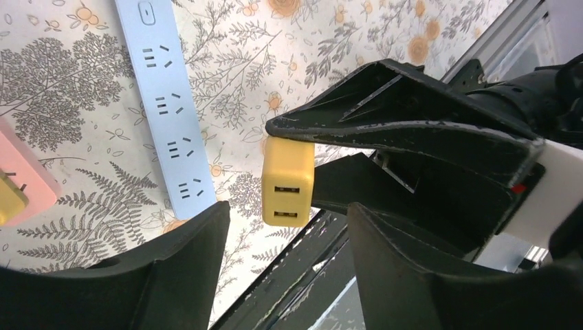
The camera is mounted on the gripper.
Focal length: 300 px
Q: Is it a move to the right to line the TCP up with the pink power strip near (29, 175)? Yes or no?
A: no
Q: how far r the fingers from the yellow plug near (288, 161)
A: around 2.2 cm
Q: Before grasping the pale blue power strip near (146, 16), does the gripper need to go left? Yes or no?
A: yes
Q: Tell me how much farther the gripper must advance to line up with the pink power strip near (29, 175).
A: around 6.6 cm
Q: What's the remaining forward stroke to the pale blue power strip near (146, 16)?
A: around 18.0 cm
